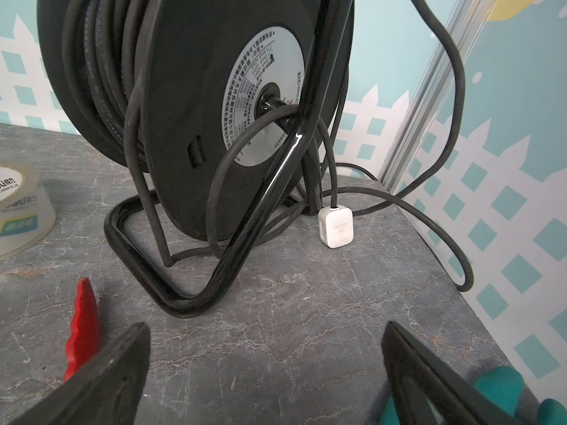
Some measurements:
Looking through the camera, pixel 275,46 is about 0.171 m away.
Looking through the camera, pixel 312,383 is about 0.191 m away.
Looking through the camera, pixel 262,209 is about 0.179 m away.
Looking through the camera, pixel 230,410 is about 0.166 m away.
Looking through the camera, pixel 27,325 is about 0.173 m away.
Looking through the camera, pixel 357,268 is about 0.295 m away.
